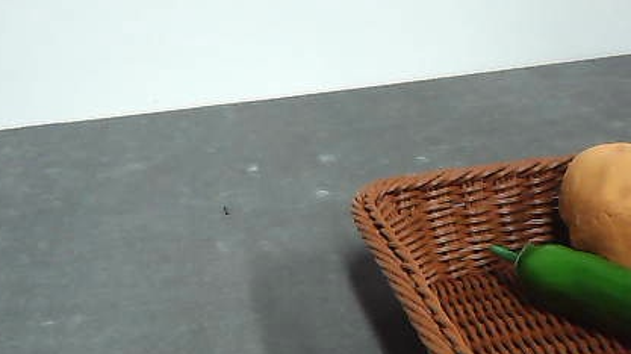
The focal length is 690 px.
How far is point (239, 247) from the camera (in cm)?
47.5
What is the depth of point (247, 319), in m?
0.40
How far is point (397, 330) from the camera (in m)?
0.37
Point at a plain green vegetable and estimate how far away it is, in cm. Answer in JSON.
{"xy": [578, 285], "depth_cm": 33.2}
